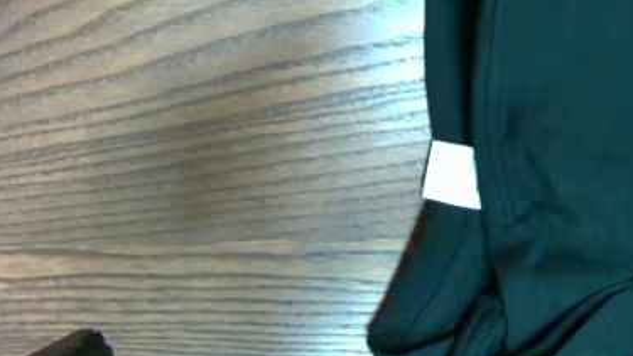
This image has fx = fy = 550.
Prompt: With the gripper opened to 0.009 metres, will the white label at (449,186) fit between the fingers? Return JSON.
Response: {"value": false}

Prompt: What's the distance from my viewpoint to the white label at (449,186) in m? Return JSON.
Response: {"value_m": 0.24}

